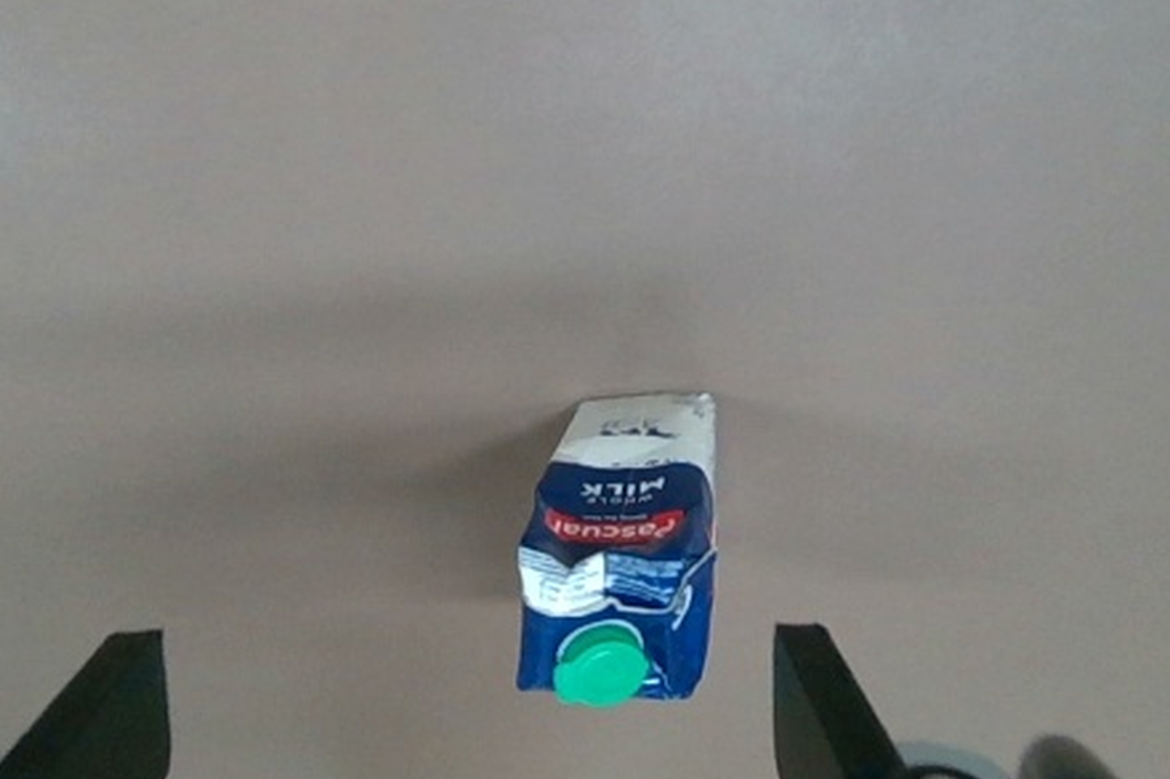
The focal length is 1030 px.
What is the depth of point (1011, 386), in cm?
54.4
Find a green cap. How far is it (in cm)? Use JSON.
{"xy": [599, 666], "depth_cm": 36.2}
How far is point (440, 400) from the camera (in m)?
0.571
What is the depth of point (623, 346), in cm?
55.9
